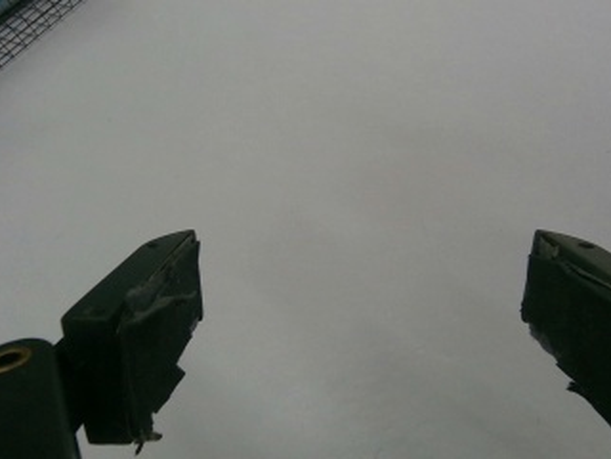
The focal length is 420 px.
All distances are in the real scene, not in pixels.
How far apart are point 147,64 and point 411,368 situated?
26.8 centimetres

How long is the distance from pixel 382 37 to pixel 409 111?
67 millimetres

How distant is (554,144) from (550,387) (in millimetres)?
111

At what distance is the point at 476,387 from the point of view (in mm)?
147

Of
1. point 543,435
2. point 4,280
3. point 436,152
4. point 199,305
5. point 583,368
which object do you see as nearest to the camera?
point 583,368

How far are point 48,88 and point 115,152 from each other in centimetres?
10.5

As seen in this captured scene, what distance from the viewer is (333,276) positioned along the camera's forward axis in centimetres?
18.3

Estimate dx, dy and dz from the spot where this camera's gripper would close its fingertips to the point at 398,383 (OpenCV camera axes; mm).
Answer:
(21, 51, 43)

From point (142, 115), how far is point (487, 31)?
0.218 m

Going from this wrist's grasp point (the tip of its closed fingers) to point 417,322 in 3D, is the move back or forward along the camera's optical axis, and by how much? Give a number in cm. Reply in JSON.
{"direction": "forward", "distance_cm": 5.2}

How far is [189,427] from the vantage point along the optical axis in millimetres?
166

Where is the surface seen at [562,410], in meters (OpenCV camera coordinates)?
(0.088, 0.062, 0.137)

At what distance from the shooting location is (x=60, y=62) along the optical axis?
0.326m

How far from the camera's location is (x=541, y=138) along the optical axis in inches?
7.54

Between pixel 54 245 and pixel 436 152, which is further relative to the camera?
pixel 54 245

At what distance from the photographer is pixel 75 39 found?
0.338 metres

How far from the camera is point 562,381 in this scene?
141mm

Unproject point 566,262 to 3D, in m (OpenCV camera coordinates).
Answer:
(0.053, 0.007, 0.081)

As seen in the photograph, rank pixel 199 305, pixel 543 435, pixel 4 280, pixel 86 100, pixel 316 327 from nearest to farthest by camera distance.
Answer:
pixel 199 305
pixel 543 435
pixel 316 327
pixel 4 280
pixel 86 100

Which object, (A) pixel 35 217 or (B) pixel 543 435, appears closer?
(B) pixel 543 435

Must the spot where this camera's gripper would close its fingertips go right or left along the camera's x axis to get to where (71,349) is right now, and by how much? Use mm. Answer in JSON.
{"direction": "left", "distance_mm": 51}

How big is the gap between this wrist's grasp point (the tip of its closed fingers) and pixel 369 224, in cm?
8.1

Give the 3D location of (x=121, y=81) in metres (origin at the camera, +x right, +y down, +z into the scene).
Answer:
(-0.128, -0.103, 0.295)

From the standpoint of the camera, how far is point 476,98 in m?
0.213

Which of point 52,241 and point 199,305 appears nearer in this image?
point 199,305

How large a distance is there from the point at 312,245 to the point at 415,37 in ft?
0.491

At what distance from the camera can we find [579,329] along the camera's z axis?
0.077m
